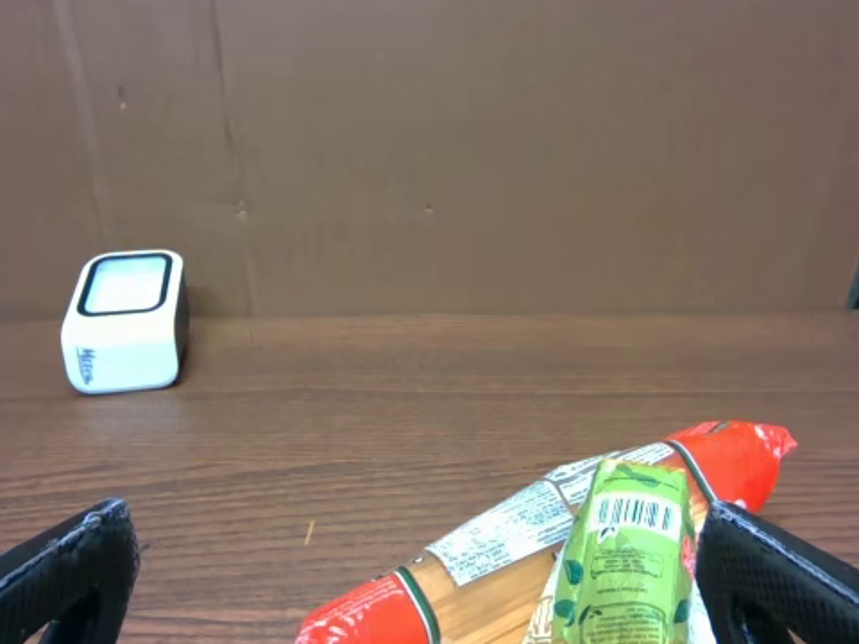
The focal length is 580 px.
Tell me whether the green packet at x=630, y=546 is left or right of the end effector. Right.
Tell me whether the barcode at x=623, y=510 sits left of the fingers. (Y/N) N.
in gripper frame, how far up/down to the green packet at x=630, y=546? Down: 4.0 inches.
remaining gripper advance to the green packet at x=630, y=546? ~3.8 inches.
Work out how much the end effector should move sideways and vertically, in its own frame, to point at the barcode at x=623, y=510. Right: 3.4 inches; down: 3.9 inches.
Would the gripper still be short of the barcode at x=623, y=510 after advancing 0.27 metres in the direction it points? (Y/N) N.
